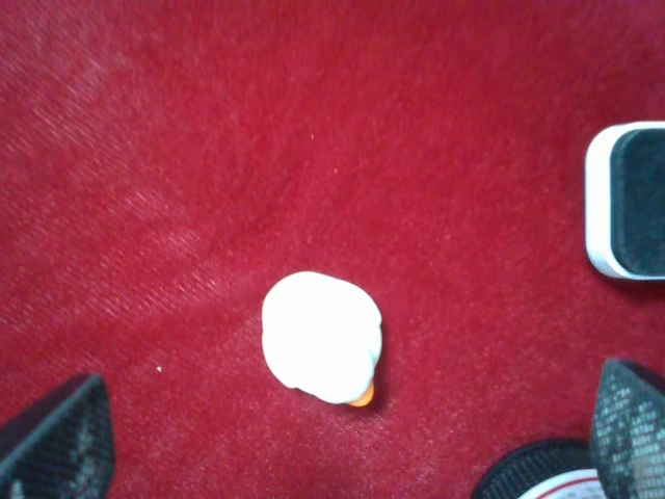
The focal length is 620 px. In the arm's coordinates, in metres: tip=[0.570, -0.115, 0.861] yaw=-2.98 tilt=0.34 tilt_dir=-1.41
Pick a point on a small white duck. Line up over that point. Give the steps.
Small white duck: pixel (320, 350)
Spot straight below the gripper: (343, 321)
Error right in the image ≈ -0.008 m
Error up in the image ≈ -0.010 m
Image right, in the arm's axes = (cos(yaw), sin(yaw)) = (cos(-2.98), sin(-2.98)) = (-0.987, -0.161)
Image up, in the arm's axes = (-sin(yaw), cos(yaw)) = (0.161, -0.987)
Move = error right × image right + error up × image up = -0.008 × (-0.987, -0.161) + (-0.010) × (0.161, -0.987) = (0.006, 0.011) m
Target = tip + move = (0.570, -0.115) + (0.006, 0.011) = (0.576, -0.104) m
Length of the move = √(0.006² + 0.011²) = 0.013 m
Lined up before the move (within 0.02 m)? 0.013 < 0.02, so yes
